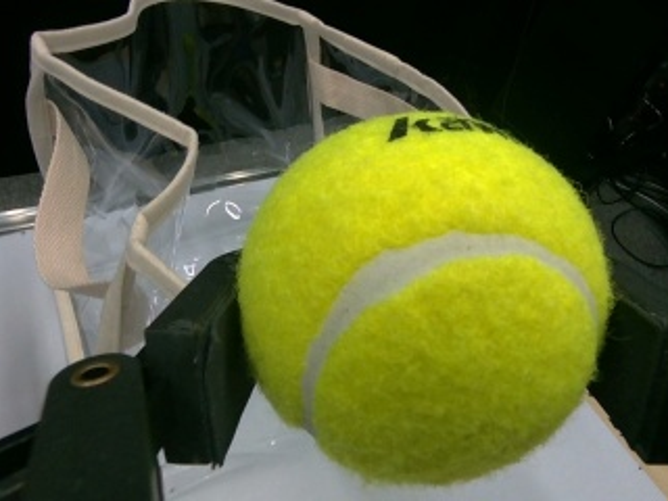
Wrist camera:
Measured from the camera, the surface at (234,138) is 41cm away.
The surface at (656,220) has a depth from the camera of 155cm.
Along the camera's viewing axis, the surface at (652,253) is 143cm out.
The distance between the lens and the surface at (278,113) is 39cm.
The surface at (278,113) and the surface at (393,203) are 35cm apart.
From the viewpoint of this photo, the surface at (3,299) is 37cm away.
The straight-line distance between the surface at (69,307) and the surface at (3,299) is 5cm.
